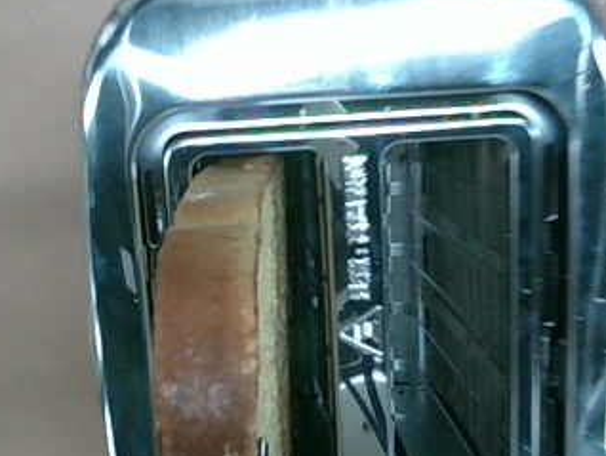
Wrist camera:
Find the distance between the surface at column 505, row 16 and the camera. I need it in inches.
Answer: 7.7
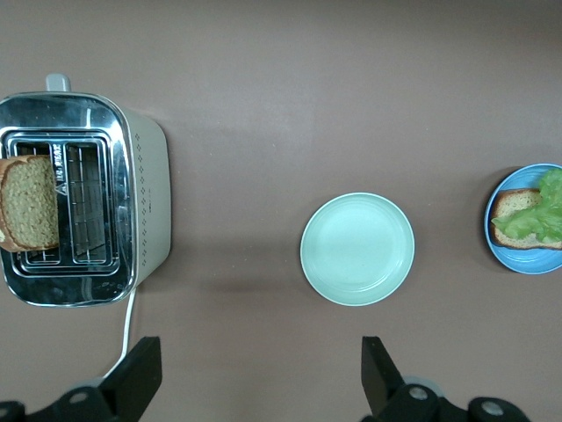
Find the distance between the surface at column 328, row 338 and the camera. I need it in inches.
Answer: 24.5
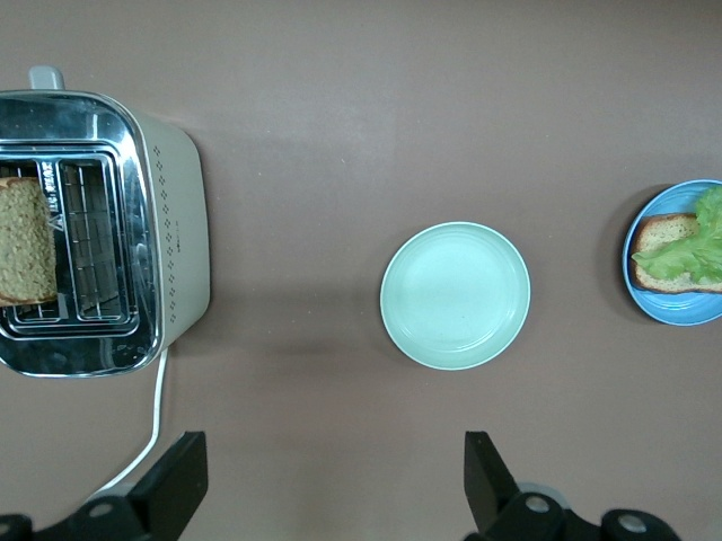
Find the distance between the surface at column 113, row 205 and the camera. I need it in inches.
Answer: 14.5
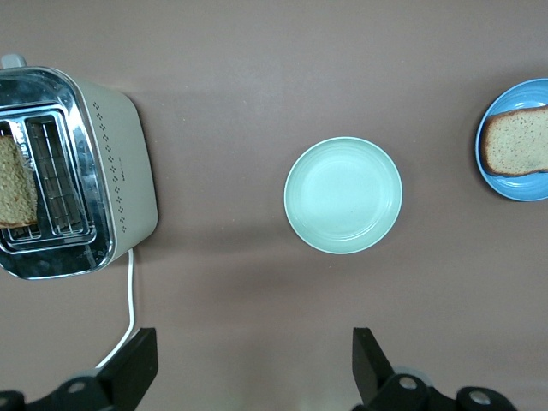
Find the distance between the surface at column 483, row 223 and the camera. I need it in inches.
Answer: 23.2
